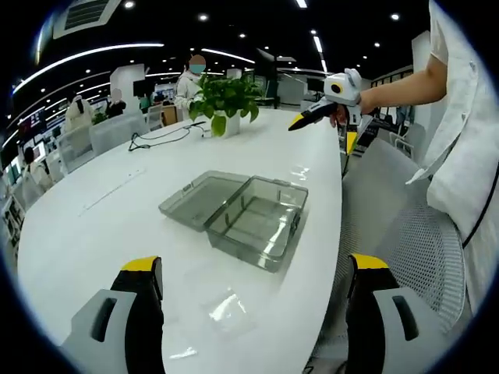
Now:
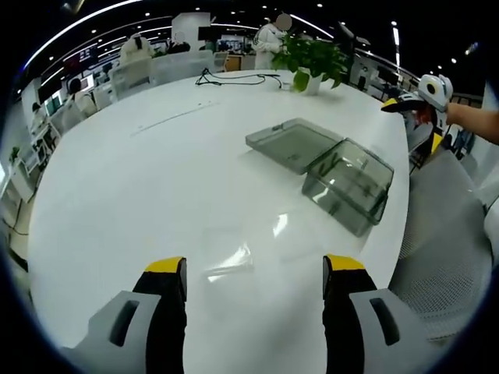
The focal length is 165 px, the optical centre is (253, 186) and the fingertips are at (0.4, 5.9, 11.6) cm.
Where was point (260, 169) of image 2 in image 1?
[175, 233]
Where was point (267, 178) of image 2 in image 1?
[181, 240]
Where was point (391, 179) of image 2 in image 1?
[304, 200]
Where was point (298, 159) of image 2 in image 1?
[200, 217]
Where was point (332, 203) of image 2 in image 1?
[236, 252]
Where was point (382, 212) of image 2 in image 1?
[289, 242]
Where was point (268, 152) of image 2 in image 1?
[177, 217]
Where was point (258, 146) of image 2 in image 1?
[169, 214]
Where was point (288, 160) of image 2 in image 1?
[192, 220]
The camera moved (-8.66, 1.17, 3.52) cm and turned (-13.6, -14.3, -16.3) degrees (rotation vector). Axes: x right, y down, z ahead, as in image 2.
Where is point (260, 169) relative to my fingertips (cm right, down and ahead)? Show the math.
Match in image 1: (175, 233)
Lens distortion: too large to triangulate
Depth by eye ≈ 25.8 cm
Right of the camera = (x - centre x) * depth / focal length = (260 - 253) * 25.8 / 165 = 1.1 cm
Down from the camera = (y - centre y) * depth / focal length = (169 - 186) * 25.8 / 165 = -2.7 cm
Offset = (right, down, depth) - fingertips = (1.1, -2.7, 25.8) - (0.4, 5.9, 11.6) = (0.7, -8.6, 14.2) cm
Would the fingertips close on that exact spot? no
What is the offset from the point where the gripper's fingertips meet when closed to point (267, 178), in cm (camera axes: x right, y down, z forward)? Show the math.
Match in image 1: (181, 240)
Lens distortion: too large to triangulate
Depth by eye ≈ 24.5 cm
Right of the camera = (x - centre x) * depth / focal length = (267 - 253) * 24.5 / 165 = 2.1 cm
Down from the camera = (y - centre y) * depth / focal length = (178 - 186) * 24.5 / 165 = -1.2 cm
Offset = (right, down, depth) - fingertips = (2.1, -1.2, 24.5) - (0.4, 5.9, 11.6) = (1.7, -7.1, 12.9) cm
Would the fingertips close on that exact spot? no
